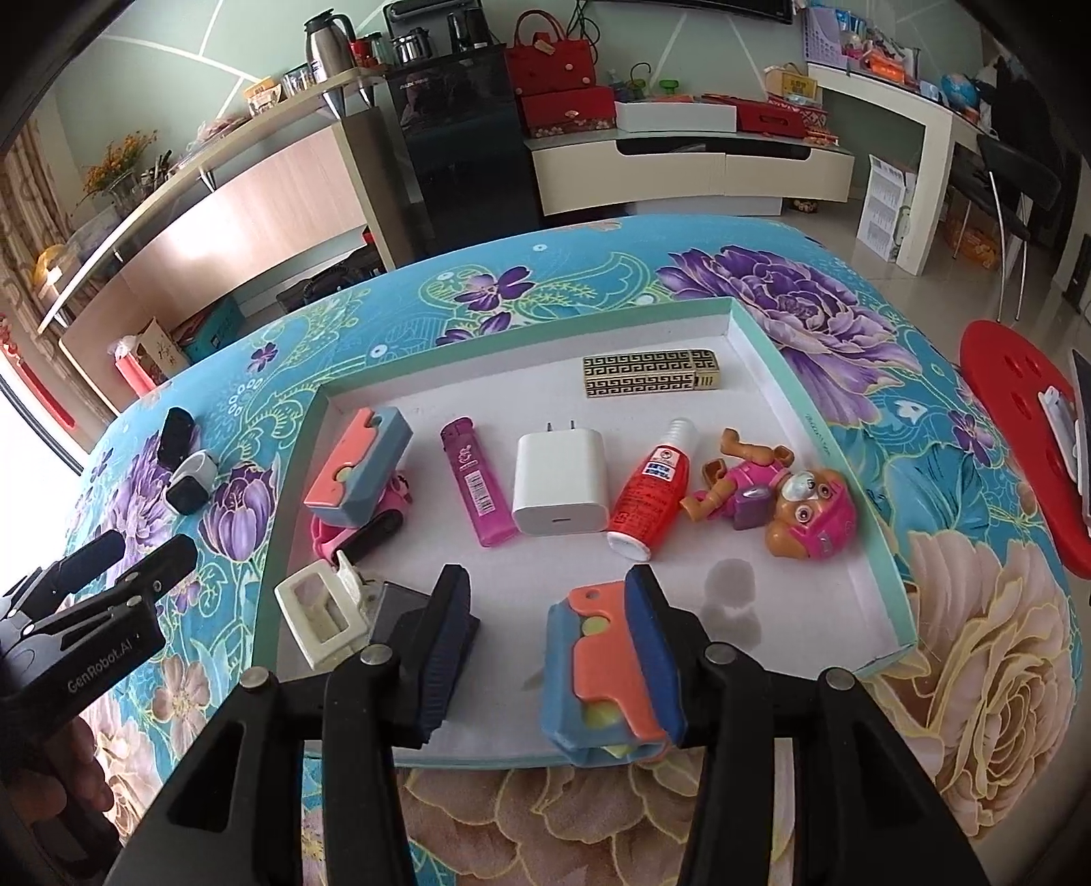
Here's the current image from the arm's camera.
### Would pulling the glue bottle near [646, 509] toward the white clip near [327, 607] mean dragging it to the right in the image?
A: no
B: yes
A

### Along the camera's left-right direction, which way would the white clip have to move to get closer to the glue bottle near [646, 509]: right or left?
A: left
B: right
B

### Which side of the image, left or right, is farther from the tray near [804, 619]?
A: right
B: left
B

